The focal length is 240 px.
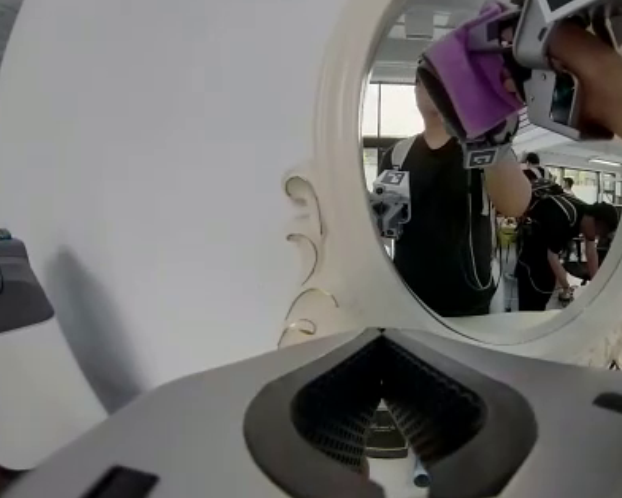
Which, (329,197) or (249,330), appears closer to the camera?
(329,197)

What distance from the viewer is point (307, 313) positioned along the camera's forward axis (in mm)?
287

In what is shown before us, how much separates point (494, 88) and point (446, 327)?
0.296m

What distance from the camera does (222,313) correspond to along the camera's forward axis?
0.331 metres

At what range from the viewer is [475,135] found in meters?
0.214

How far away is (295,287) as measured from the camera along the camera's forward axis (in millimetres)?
285

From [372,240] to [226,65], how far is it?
278 millimetres

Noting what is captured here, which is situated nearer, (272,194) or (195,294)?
(272,194)

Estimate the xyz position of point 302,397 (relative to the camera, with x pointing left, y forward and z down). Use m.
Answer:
(0.004, 0.069, 0.045)

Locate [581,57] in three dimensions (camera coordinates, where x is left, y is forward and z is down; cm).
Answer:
(-18.0, 6.4, -13.4)

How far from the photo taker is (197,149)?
0.956ft

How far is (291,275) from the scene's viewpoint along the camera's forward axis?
28.3 cm

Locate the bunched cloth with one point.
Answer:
[470,75]

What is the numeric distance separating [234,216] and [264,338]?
0.156 meters

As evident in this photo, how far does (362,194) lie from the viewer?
23.5 cm

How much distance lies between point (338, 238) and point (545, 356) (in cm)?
31.9

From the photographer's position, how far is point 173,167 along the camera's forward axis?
1.025 feet

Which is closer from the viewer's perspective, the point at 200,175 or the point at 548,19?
the point at 548,19
